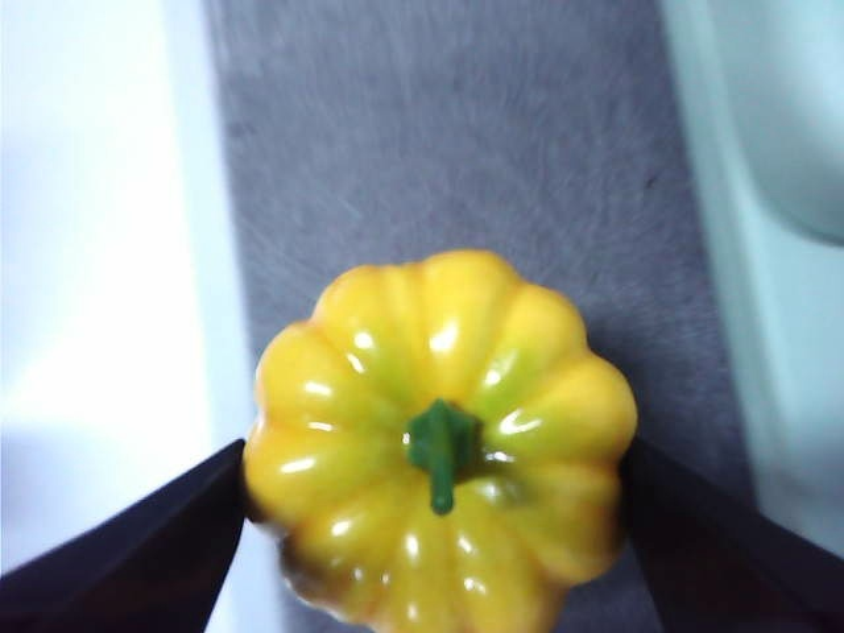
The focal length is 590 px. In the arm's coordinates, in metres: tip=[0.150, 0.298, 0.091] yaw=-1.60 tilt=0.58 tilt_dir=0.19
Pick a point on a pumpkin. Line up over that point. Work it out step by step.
Pumpkin: pixel (442, 383)
Going straight down, the gripper lands at: (437, 457)
Offset right in the picture ~ 0.003 m
Offset up in the picture ~ 0.014 m
Picture right, in the arm's axes = (cos(yaw), sin(yaw)) = (cos(-1.60), sin(-1.60)) = (-0.029, -1.000)
Picture up, in the arm's axes = (-sin(yaw), cos(yaw)) = (1.000, -0.029)
Move = offset right * picture right + offset up * picture up = 0.003 * (-0.029, -1.000) + 0.014 * (1.000, -0.029) = (0.014, -0.003) m
Target = tip + move = (0.150, 0.298) + (0.014, -0.003) = (0.164, 0.295) m
Distance to move = sqrt(0.014**2 + (-0.003)**2) = 0.014 m
Lined up before the move (within 0.02 m)? 0.014 < 0.02, so yes
